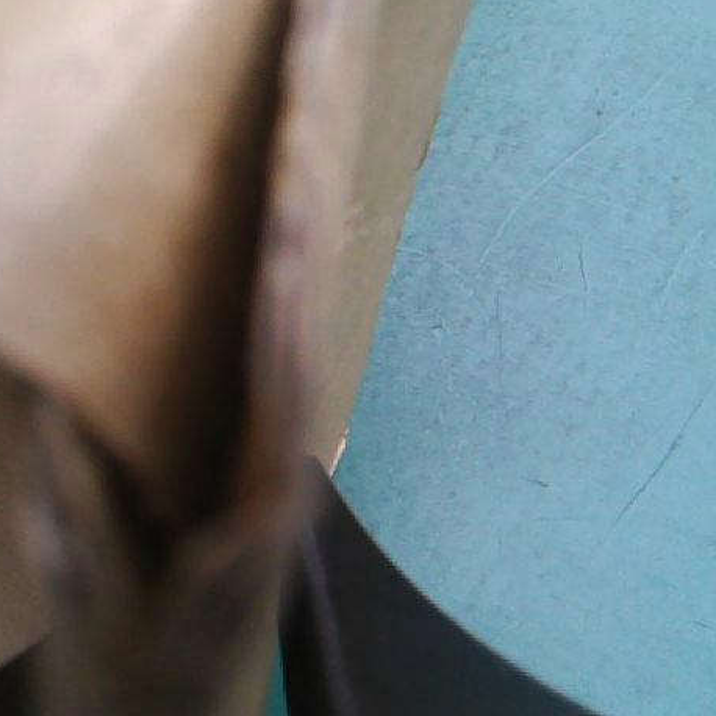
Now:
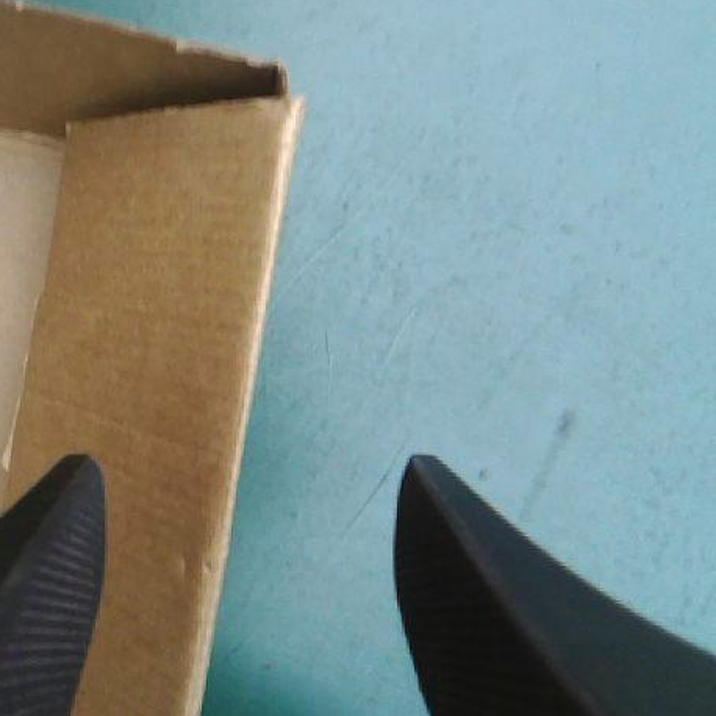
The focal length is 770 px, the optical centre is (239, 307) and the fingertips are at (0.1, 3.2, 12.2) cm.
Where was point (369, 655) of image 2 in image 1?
[670, 709]
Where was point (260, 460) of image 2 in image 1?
[493, 403]
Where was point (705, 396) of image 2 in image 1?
out of view
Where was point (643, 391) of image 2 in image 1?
out of view
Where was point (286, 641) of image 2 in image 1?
[538, 670]
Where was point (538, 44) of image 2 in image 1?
out of view
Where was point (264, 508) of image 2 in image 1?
[501, 471]
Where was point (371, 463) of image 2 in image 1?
[653, 423]
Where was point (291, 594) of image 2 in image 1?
[543, 600]
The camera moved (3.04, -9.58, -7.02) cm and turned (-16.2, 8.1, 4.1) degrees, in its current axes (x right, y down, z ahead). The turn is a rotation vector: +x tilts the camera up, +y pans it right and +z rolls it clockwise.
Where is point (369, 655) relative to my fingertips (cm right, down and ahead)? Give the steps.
In image 1: (670, 709)
Lens distortion: small
Without the rotation = (670, 709) rotated by (16.2, -8.1, -4.1) degrees = (522, 423)
Disparity in y = 423 - 655 = -232 px
Pixels from centre = 423 - 307 = 116 px
Depth = (focal length × move down - pixels from centre × move ahead) / disparity = (770 × (-9.58) - 116 × (-7.02)) / (-232) = (-7376.6 - (-814.32)) / (-232) = -6562.28 / (-232) = 28.3 cm
Right of the camera = (x - centre x) × depth / focal length = (369 - 239) × 28.3 / 770 = 4.8 cm
Down from the camera = (y - centre y) × depth / focal length = (655 - 307) × 28.3 / 770 = 12.8 cm
Offset = (right, down, depth) - fingertips = (4.8, 12.8, 28.3) - (0.1, 3.2, 12.2) = (4.7, 9.6, 16.1) cm
Is that point where the fingertips would close? no
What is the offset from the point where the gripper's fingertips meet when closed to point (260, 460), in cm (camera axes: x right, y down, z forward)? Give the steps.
In image 1: (493, 403)
Lens distortion: small
Without the rotation = (493, 403) rotated by (16.2, -8.1, -4.1) degrees = (376, 170)
Disparity in y = 170 - 460 = -290 px
Pixels from centre = 170 - 307 = -137 px
Depth = (focal length × move down - pixels from centre × move ahead) / disparity = (770 × (-9.58) - (-137) × (-7.02)) / (-290) = (-7376.6 - 961.74) / (-290) = -8338.34 / (-290) = 28.8 cm
Right of the camera = (x - centre x) × depth / focal length = (260 - 239) × 28.8 / 770 = 0.8 cm
Down from the camera = (y - centre y) × depth / focal length = (460 - 307) × 28.8 / 770 = 5.7 cm
Offset = (right, down, depth) - fingertips = (0.8, 5.7, 28.8) - (0.1, 3.2, 12.2) = (0.7, 2.5, 16.6) cm
Is that point where the fingertips would close? no
